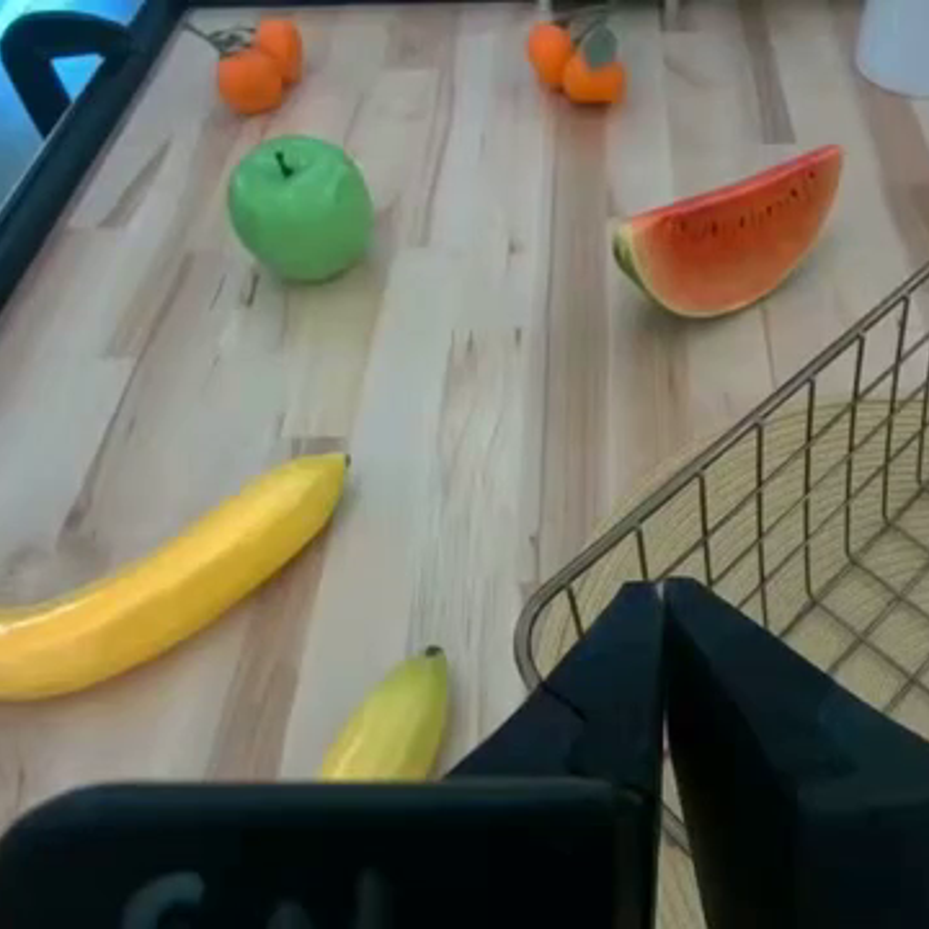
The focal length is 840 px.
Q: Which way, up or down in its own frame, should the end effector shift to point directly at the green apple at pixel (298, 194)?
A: up
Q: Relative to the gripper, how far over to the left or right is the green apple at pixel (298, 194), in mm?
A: left 164 mm
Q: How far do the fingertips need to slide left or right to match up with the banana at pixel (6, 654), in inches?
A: left 9.4 in
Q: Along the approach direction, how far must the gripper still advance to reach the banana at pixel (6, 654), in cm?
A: around 18.9 cm
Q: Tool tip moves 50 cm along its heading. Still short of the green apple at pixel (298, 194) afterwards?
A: no
